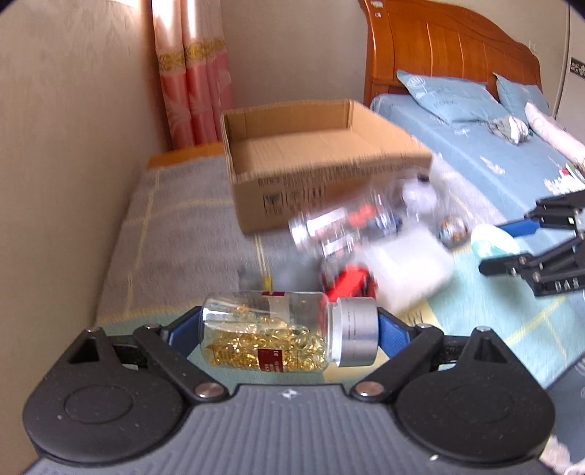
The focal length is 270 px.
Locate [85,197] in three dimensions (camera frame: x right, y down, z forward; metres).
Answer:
(-0.247, -0.059, 0.258)

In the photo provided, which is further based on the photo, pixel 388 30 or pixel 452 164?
pixel 388 30

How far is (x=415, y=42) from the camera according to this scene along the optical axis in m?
1.001

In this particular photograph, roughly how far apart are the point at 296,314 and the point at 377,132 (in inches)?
15.32

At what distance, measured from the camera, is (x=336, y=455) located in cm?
4.0

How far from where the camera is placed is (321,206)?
30.8cm

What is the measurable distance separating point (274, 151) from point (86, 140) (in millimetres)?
291

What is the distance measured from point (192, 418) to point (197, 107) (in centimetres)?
73.0

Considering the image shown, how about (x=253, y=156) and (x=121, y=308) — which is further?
(x=253, y=156)

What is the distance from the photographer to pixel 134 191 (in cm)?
38.9

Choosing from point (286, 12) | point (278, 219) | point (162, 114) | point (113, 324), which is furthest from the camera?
point (286, 12)

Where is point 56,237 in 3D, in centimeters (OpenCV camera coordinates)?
(-22.9, -0.8, 19.4)

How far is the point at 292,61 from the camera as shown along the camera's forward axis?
1.141 meters

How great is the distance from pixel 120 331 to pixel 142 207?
19.9cm

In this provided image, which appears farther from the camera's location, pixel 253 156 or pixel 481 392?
pixel 253 156

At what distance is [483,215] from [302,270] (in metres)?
0.310

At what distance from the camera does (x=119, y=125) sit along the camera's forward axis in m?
0.367

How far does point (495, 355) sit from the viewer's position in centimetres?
7.1

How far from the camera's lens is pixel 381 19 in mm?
928

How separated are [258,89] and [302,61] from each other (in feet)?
0.894

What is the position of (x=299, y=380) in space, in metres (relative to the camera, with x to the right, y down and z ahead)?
(0.007, 0.102, 0.190)

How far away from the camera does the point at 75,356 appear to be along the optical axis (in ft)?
0.218

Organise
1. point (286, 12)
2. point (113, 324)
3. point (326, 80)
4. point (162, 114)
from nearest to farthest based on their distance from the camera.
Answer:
1. point (113, 324)
2. point (162, 114)
3. point (286, 12)
4. point (326, 80)
